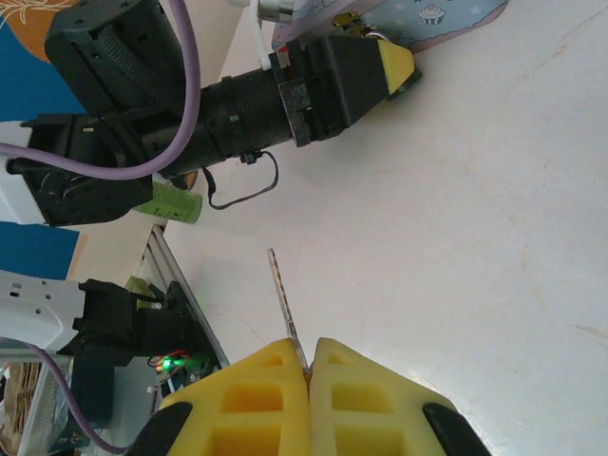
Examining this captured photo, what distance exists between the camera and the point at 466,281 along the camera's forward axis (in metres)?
0.220

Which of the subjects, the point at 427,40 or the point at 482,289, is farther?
the point at 427,40

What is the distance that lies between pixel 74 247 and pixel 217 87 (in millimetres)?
588

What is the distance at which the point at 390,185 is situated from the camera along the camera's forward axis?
28.3cm

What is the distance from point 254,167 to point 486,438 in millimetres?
370

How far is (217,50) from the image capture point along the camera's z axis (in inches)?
27.39

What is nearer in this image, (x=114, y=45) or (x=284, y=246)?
(x=114, y=45)

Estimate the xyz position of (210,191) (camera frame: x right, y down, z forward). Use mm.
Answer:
(-137, -55, 556)

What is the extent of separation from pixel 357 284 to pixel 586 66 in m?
0.191

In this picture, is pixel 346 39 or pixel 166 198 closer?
pixel 346 39

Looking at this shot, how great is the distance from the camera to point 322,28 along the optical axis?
10.74 inches

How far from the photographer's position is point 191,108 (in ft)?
0.698

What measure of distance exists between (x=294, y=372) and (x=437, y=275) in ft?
0.602

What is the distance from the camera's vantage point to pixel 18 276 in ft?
1.245

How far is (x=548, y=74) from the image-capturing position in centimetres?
20.7

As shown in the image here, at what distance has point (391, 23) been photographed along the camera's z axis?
0.273 metres

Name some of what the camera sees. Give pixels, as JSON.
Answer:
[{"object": "thin pale key", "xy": [282, 305]}]

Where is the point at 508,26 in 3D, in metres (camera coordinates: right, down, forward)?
(0.131, -0.128, 0.234)
